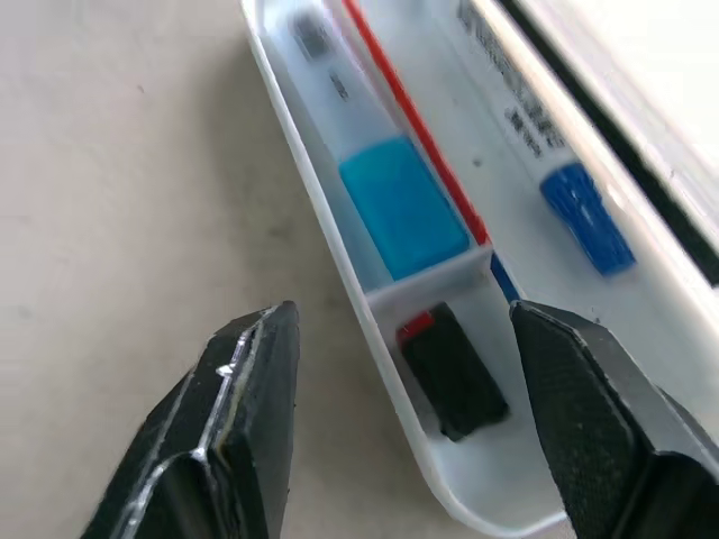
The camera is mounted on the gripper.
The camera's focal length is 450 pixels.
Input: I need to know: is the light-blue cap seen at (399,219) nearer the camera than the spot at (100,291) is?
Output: Yes.
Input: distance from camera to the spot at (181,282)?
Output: 146 mm.
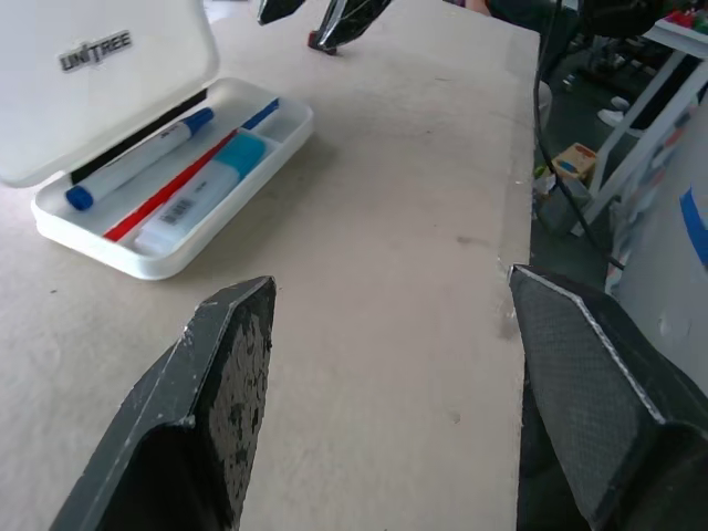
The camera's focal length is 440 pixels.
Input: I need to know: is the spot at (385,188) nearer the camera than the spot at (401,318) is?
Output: No.
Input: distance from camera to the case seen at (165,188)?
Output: 255 mm.
